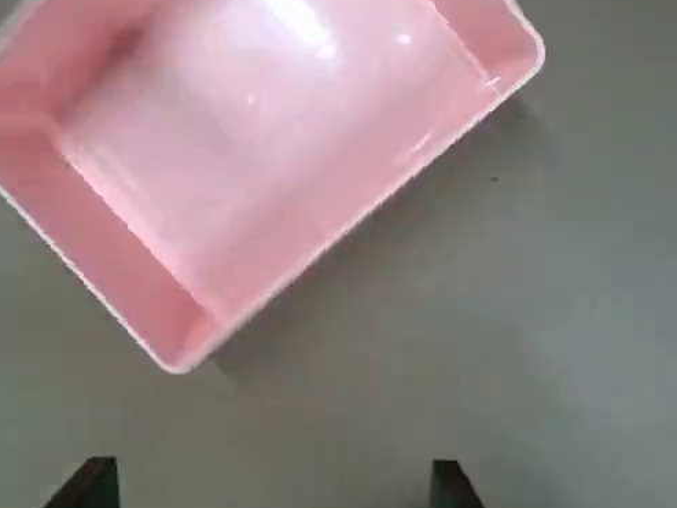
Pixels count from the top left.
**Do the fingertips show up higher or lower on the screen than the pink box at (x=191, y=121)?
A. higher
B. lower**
B

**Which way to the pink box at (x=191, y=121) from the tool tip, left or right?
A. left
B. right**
A

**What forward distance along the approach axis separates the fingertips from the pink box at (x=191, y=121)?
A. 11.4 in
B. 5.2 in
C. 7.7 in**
A

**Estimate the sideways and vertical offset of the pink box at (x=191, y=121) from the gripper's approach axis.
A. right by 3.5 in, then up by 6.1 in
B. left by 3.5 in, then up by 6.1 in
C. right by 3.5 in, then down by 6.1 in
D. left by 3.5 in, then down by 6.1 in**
B

